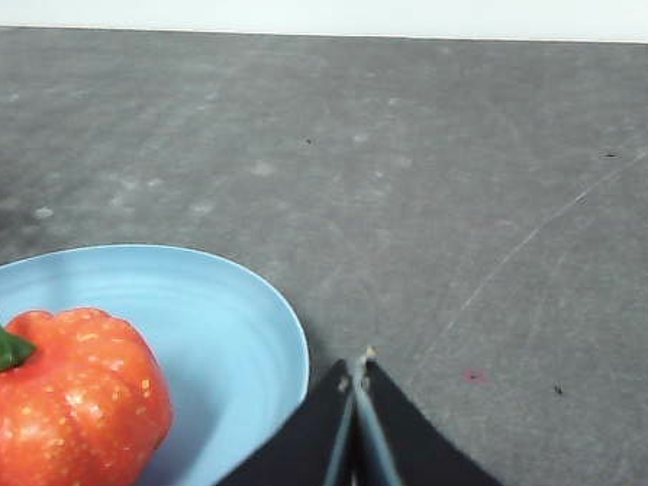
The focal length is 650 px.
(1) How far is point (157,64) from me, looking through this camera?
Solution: about 680 millimeters
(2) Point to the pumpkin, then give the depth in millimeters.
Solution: (47,405), 212 millimeters
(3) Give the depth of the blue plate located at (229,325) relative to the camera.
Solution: about 321 millimeters
